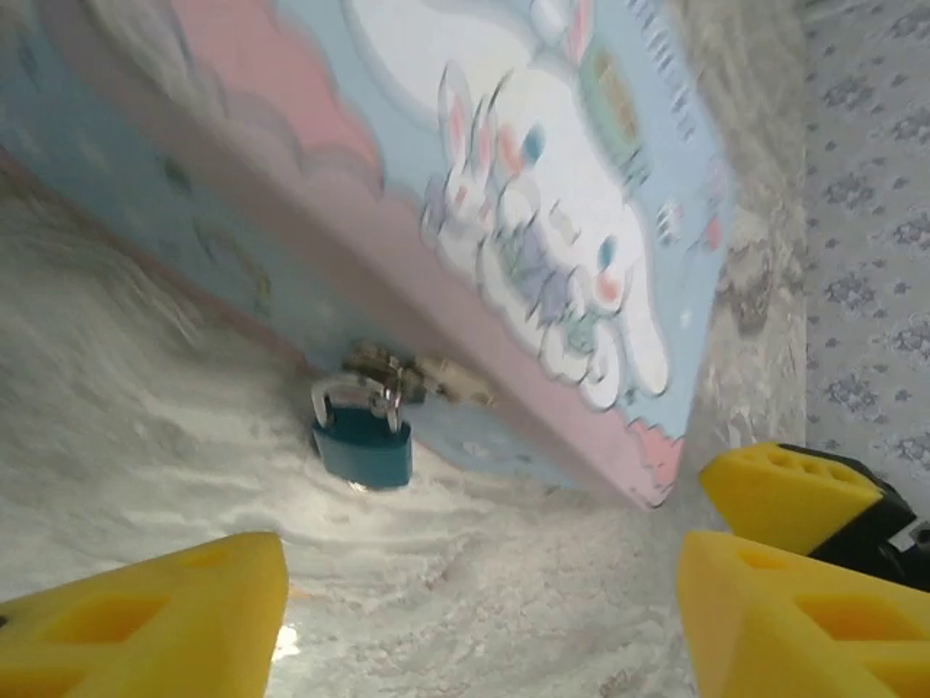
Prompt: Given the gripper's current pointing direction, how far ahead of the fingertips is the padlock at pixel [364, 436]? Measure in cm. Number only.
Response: 5.2

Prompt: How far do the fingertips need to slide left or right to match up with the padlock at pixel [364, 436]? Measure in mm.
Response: 29 left

